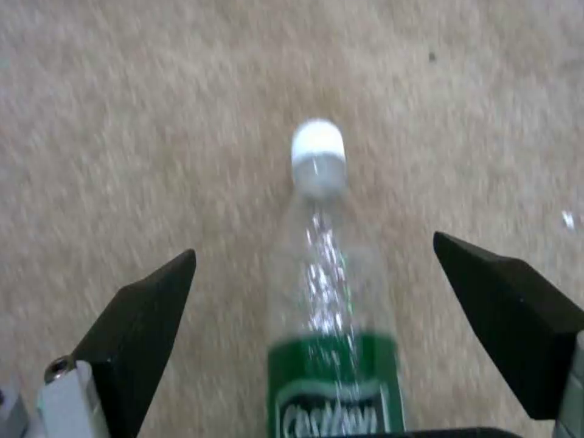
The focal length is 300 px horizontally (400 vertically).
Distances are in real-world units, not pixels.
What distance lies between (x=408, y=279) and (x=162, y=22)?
21.1cm

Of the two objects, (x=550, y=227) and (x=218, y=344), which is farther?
(x=550, y=227)

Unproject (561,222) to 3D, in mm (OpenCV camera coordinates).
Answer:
(216, 4, 239)

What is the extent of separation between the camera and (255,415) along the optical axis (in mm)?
142

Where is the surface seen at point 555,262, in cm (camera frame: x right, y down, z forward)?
(19.7, 2.6, 22.3)

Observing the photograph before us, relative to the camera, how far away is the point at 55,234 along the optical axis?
14.7 centimetres

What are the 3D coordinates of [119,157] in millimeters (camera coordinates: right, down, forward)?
(-97, -25, 168)

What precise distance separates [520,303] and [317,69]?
185 mm

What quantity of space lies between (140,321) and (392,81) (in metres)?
0.232

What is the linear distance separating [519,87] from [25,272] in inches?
15.50

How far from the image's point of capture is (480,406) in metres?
0.171

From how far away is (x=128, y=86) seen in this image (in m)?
0.185

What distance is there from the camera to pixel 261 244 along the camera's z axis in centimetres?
17.2

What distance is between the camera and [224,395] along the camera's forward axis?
142 mm

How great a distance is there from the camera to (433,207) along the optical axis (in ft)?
0.697

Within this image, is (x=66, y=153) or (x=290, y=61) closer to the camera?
(x=66, y=153)

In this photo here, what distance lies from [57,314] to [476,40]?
374 millimetres

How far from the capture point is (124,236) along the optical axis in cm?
15.5

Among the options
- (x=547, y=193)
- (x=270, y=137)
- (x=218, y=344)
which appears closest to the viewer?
(x=218, y=344)

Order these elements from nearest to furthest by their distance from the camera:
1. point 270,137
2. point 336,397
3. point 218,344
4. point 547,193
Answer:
point 336,397, point 218,344, point 270,137, point 547,193

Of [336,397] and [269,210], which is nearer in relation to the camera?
[336,397]

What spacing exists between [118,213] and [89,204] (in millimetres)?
15

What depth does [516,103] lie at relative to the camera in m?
0.279
